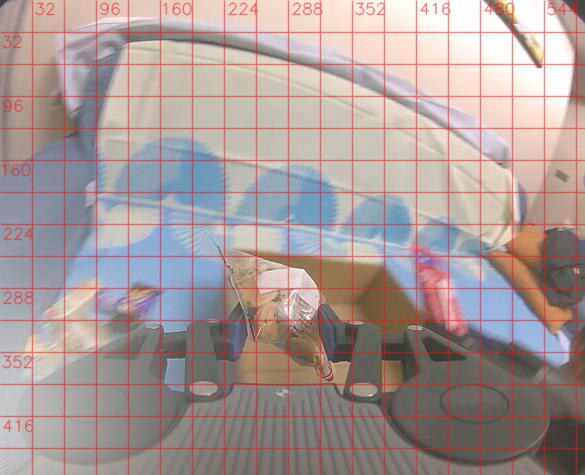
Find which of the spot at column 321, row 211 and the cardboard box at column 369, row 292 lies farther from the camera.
the spot at column 321, row 211
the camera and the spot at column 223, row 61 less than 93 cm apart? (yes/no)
yes
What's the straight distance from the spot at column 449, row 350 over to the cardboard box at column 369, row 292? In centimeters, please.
approx. 43.1 cm
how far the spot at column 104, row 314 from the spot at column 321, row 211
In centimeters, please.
approx. 56.8 cm
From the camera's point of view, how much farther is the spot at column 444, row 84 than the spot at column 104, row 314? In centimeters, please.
approx. 43.8 cm
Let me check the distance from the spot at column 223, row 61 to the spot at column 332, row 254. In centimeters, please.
approx. 54.1 cm
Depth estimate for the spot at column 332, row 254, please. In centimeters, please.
approx. 68.8 cm
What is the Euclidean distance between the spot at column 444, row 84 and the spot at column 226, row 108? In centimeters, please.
approx. 82.8 cm
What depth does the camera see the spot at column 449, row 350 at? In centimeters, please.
approx. 7.4 cm
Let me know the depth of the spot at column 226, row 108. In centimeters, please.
approx. 54.3 cm
